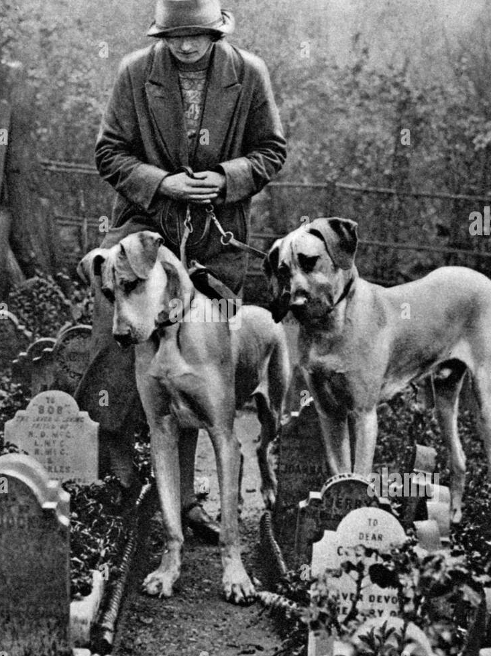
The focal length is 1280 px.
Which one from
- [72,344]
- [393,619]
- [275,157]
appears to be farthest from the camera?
[72,344]

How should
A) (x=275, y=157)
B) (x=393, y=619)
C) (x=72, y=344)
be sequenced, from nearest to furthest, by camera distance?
(x=393, y=619), (x=275, y=157), (x=72, y=344)

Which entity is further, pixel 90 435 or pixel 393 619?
pixel 90 435

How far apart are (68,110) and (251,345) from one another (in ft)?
8.56

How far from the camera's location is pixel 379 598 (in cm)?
433

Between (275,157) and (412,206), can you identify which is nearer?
(275,157)

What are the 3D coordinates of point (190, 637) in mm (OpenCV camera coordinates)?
(-204, 1145, 4709)

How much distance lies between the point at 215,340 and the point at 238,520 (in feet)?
2.66

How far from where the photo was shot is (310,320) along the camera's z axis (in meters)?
4.86

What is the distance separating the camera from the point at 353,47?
5.84 meters

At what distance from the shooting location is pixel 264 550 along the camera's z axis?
17.4ft

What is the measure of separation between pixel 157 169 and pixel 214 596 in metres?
1.68

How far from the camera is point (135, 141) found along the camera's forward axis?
16.8 ft

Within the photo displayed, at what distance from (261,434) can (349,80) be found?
5.75ft

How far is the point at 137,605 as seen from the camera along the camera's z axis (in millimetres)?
4876

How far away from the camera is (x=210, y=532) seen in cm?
542

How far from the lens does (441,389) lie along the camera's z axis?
17.9 feet

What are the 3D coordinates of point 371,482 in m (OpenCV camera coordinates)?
(0.47, 0.57, 4.75)

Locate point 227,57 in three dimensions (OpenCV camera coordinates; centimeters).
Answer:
(-7, -106, 504)

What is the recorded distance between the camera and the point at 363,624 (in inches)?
168

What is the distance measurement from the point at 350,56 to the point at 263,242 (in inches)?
59.4

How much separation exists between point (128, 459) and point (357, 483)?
1.40 metres

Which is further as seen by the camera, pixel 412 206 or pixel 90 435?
pixel 412 206
